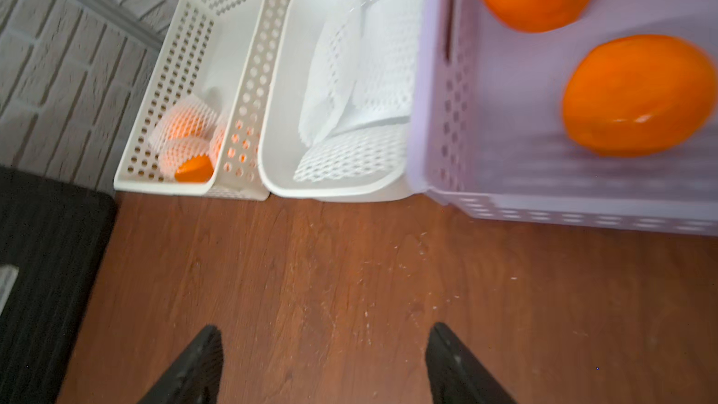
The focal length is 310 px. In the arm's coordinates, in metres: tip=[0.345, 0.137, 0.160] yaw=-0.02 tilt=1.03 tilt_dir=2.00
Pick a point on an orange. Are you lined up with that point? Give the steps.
Orange: pixel (640, 98)
Going straight down, the gripper lands at: (461, 328)
Gap right in the image ≈ 0.112 m
Gap up in the image ≈ 0.099 m
Image right, in the arm's axes = (cos(yaw), sin(yaw)) = (cos(-0.02), sin(-0.02)) = (1.000, -0.020)
Image up, in the arm's axes = (-sin(yaw), cos(yaw)) = (0.020, 1.000)
Move = gap right * image right + gap up * image up = 0.112 * (1.000, -0.020) + 0.099 * (0.020, 1.000) = (0.114, 0.097) m
New position = tip + move = (0.345, 0.137) + (0.114, 0.097) = (0.459, 0.234) m
Length of the move = sqrt(0.114^2 + 0.097^2) = 0.150 m
Lined up (within 0.02 m)? 0.150 >= 0.02, so no
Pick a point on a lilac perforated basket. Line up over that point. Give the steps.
Lilac perforated basket: pixel (495, 160)
Going straight down, the gripper lands at: (461, 328)
Gap right in the image ≈ 0.041 m
Gap up in the image ≈ 0.103 m
Image right, in the arm's axes = (cos(yaw), sin(yaw)) = (cos(-0.02), sin(-0.02)) = (1.000, -0.020)
Image up, in the arm's axes = (-sin(yaw), cos(yaw)) = (0.020, 1.000)
Move = gap right * image right + gap up * image up = 0.041 * (1.000, -0.020) + 0.103 * (0.020, 1.000) = (0.043, 0.102) m
New position = tip + move = (0.345, 0.137) + (0.043, 0.102) = (0.388, 0.239) m
Length of the move = sqrt(0.043^2 + 0.102^2) = 0.111 m
Already lined up (within 0.02 m)? 0.111 >= 0.02, so no
